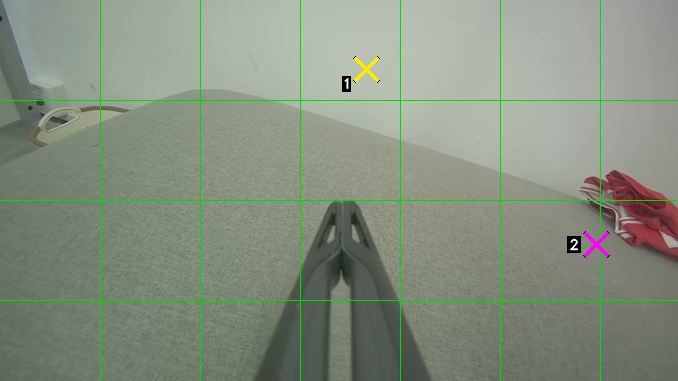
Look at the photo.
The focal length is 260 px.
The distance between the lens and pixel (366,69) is 23 inches.
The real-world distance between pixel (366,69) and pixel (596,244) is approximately 20 inches.
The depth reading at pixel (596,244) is 13 inches.
